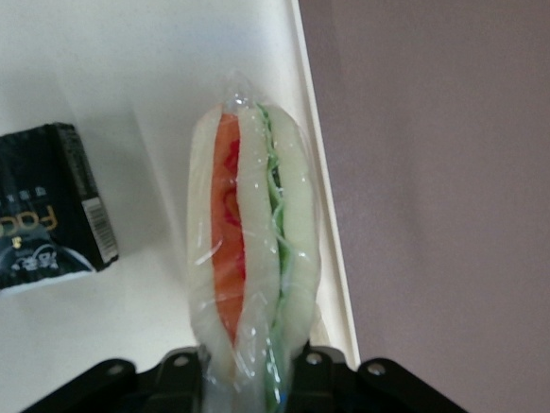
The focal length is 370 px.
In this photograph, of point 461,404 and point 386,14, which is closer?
point 386,14

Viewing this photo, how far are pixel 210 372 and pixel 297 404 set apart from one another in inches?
1.68

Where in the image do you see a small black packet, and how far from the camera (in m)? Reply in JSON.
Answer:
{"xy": [42, 212], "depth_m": 0.167}

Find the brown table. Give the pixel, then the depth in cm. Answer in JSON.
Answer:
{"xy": [454, 163], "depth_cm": 20.9}

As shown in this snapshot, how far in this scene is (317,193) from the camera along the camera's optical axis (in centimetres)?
20.8

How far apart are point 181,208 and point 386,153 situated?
11.9 cm

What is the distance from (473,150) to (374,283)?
0.322ft

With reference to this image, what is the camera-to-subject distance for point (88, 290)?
0.209 m

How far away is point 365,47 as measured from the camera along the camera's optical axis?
0.197 m

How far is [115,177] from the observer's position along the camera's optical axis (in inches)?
7.85

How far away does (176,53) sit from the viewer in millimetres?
190

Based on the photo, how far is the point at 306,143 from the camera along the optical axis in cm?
20.2

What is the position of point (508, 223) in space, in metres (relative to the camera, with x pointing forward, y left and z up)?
(0.216, -0.143, -0.010)

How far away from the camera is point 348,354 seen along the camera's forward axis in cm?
22.3

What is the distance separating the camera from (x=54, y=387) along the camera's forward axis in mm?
217

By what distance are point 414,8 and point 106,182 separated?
0.634ft

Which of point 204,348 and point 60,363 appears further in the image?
point 60,363

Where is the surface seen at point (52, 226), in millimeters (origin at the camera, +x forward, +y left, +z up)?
(168, 101, -9)

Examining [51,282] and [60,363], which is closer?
[51,282]
